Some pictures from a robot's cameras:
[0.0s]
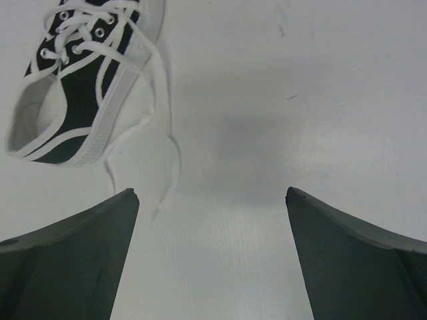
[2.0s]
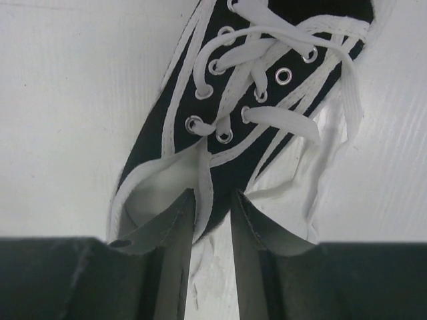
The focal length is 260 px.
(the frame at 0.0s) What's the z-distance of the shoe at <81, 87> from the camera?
0.254m, roughly.
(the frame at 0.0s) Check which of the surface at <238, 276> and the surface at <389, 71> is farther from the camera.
The surface at <238, 276> lies farther out.
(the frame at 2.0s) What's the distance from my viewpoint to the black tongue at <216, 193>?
Around 0.144m.
